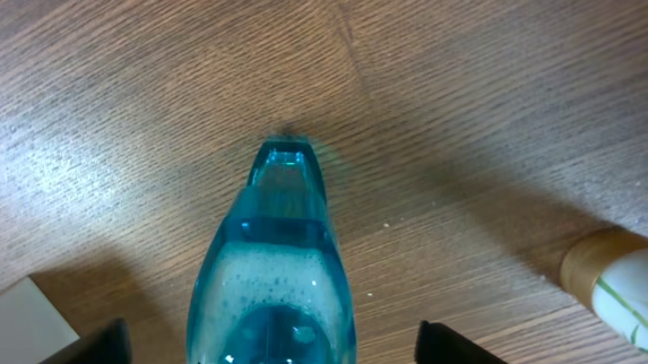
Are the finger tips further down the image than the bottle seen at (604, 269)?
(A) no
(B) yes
(B)
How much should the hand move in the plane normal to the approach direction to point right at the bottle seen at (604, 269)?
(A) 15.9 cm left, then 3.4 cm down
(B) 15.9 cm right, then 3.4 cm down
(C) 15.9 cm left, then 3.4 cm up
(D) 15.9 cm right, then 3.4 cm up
(B)
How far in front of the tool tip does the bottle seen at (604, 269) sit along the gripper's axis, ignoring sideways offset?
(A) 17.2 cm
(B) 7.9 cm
(B)
